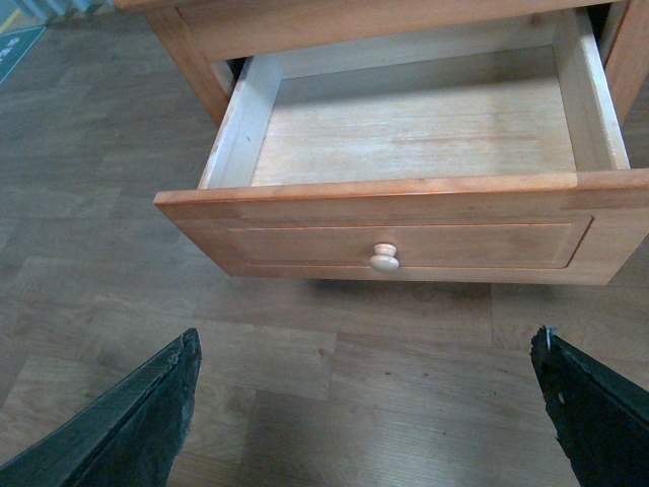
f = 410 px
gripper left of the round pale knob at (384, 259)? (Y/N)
Y
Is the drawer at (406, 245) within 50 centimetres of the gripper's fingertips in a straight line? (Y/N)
Y
